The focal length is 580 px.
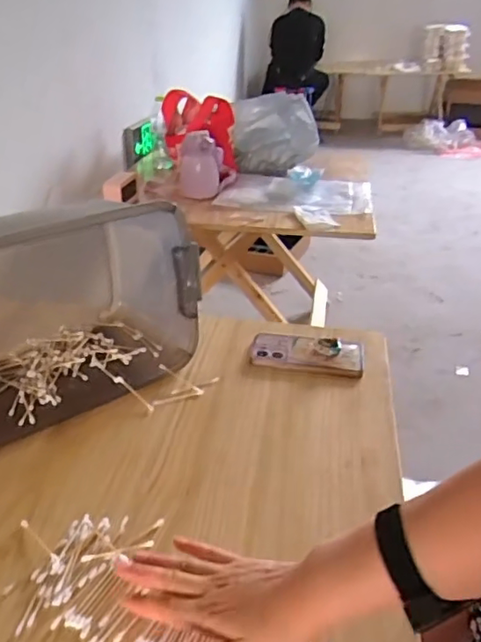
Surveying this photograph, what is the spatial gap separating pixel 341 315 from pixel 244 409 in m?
1.391

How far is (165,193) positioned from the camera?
171.4 cm

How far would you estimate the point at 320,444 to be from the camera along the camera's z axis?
0.728 metres

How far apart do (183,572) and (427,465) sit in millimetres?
1078

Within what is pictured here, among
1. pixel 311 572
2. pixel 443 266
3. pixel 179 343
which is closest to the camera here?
pixel 311 572

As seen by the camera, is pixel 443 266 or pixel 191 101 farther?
pixel 443 266

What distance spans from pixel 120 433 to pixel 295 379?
0.844ft

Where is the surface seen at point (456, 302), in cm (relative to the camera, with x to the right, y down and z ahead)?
(81.3, -7.5, 226.6)

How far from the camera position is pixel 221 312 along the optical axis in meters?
2.024

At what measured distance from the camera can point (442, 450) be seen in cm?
149.5

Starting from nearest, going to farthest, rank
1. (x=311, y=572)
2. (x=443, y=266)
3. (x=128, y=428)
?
1. (x=311, y=572)
2. (x=128, y=428)
3. (x=443, y=266)

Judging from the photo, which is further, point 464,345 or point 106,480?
point 464,345

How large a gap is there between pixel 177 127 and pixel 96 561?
1465mm

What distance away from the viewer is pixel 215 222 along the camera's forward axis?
4.979 ft

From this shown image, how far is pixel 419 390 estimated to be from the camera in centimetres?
173.8

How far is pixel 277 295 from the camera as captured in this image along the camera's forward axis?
2.259 m

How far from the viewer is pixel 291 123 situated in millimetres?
1853

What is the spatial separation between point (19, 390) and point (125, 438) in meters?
0.168

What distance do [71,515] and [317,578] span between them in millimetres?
295

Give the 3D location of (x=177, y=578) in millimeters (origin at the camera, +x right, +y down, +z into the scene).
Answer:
(-54, 214, 511)

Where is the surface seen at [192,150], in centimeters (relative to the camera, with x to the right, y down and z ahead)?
(-13.7, -48.3, 161.0)

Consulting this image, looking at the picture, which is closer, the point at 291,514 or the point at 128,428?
the point at 291,514

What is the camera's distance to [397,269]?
2.516 meters
